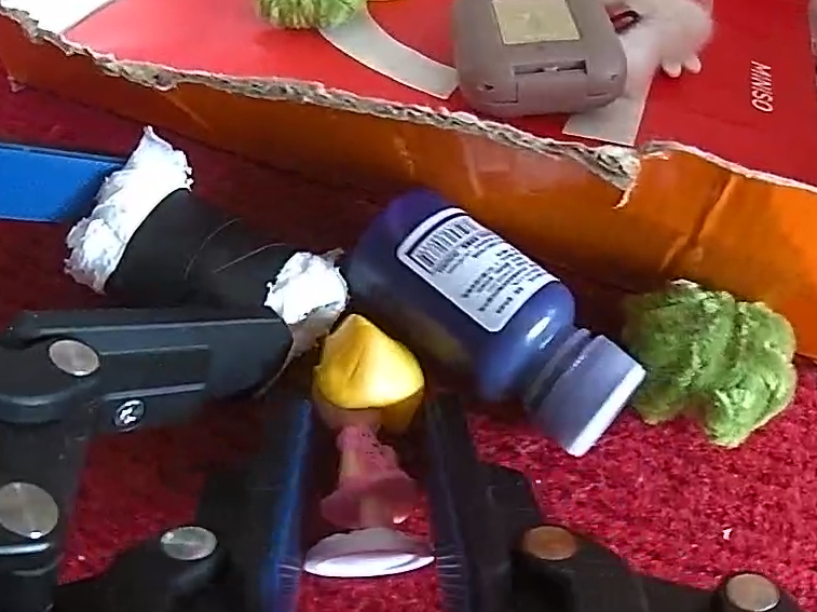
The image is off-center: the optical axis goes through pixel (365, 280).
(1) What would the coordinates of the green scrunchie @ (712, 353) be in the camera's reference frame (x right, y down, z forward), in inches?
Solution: (2.5, 0.8, 4.3)
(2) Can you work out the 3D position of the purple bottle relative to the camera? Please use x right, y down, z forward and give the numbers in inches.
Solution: (0.5, 0.3, 4.7)
